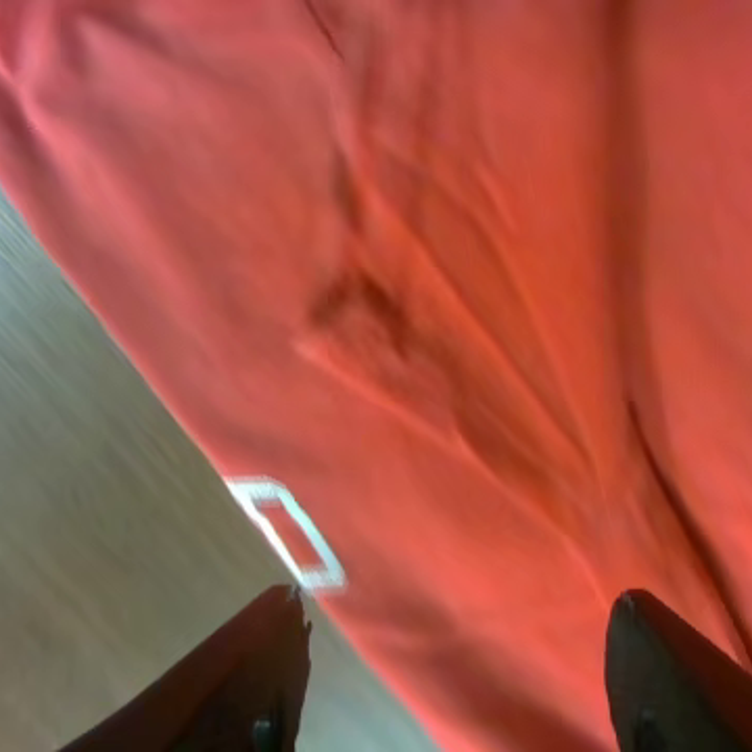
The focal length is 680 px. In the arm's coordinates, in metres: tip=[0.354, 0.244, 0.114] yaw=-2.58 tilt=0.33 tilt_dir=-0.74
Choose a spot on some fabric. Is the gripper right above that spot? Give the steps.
Fabric: pixel (625, 283)
Where the gripper would land: (491, 443)
Gap right in the picture ≈ 0.039 m
Gap up in the picture ≈ 0.050 m
Picture right, in the arm's axes = (cos(yaw), sin(yaw)) = (cos(-2.58), sin(-2.58)) = (-0.846, -0.533)
Picture up, in the arm's axes = (-sin(yaw), cos(yaw)) = (0.533, -0.846)
Move = gap right × picture right + gap up × picture up = 0.039 × (-0.846, -0.533) + 0.050 × (0.533, -0.846) = (-0.006, -0.063) m
Goal = tip + move = (0.354, 0.244) + (-0.006, -0.063) = (0.348, 0.181) m
Distance to move = √((-0.006)² + (-0.063)²) = 0.063 m
Lined up (within 0.02 m)? 0.063 ≥ 0.02, so no
